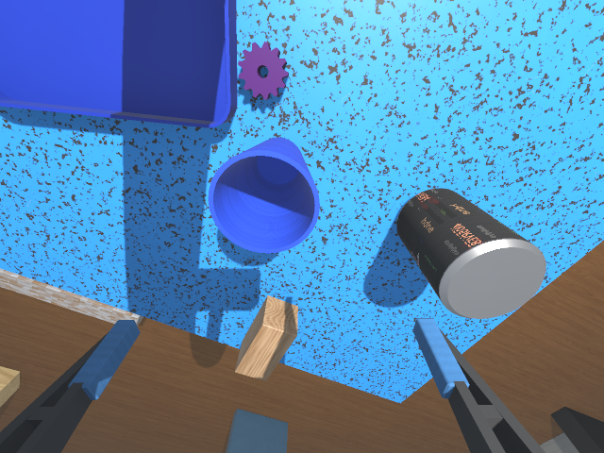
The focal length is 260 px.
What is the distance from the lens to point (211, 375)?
6.176 ft

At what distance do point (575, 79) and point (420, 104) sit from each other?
130 mm

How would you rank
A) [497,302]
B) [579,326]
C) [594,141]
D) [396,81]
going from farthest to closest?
[579,326] > [594,141] > [396,81] > [497,302]

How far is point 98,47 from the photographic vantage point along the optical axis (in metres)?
0.212

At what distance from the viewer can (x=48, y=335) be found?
5.569 feet

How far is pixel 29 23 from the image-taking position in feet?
0.672

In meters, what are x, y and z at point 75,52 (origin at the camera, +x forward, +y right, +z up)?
(0.214, -0.186, 0.143)

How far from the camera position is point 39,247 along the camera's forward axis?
306 mm

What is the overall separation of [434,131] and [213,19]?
210 millimetres

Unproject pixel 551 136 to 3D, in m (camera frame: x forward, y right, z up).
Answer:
(0.245, 0.234, 0.085)

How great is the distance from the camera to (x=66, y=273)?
323 mm

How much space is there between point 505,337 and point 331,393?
1.252 metres

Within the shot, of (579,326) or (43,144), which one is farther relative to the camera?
(579,326)

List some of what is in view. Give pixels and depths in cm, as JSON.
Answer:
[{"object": "gear", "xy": [254, 71], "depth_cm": 20.7}, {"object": "cup", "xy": [265, 197], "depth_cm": 23.5}, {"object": "tray", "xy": [122, 58], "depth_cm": 21.6}, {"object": "block", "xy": [268, 339], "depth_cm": 30.6}, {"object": "can", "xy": [469, 255], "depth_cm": 17.9}]

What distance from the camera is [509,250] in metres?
0.174

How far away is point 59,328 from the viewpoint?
1.668 m

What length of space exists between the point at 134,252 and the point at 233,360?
1.762 meters
